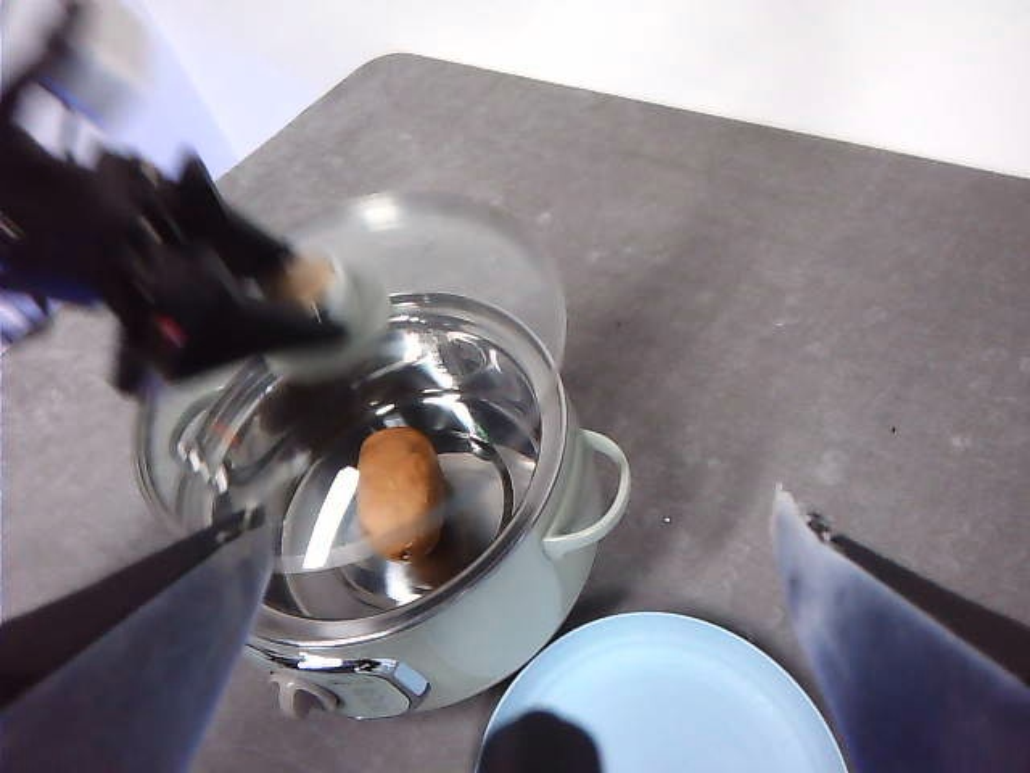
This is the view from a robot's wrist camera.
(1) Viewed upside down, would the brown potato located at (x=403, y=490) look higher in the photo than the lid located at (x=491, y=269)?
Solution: yes
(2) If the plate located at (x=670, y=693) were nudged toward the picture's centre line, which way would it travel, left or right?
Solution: left
